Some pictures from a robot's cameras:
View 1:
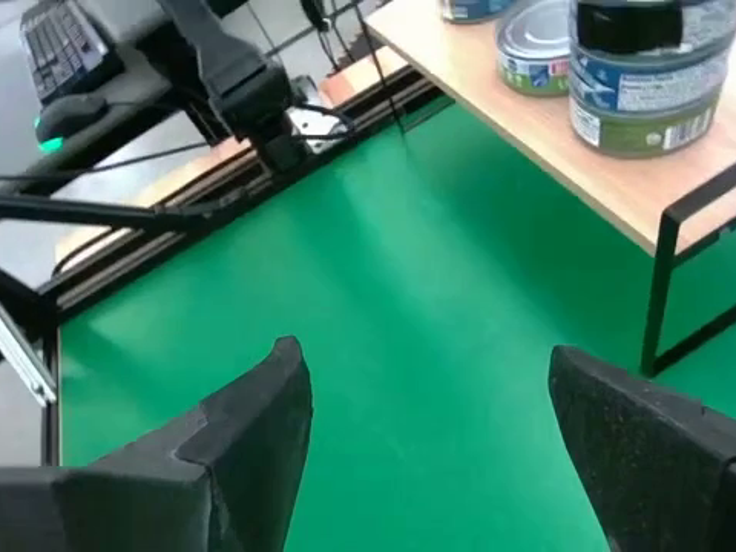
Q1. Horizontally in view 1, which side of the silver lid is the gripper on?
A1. left

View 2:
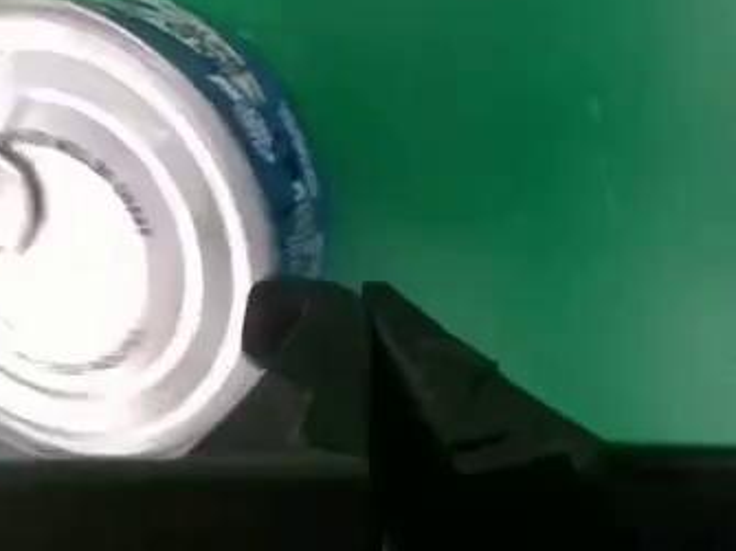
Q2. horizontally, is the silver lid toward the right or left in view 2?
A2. left

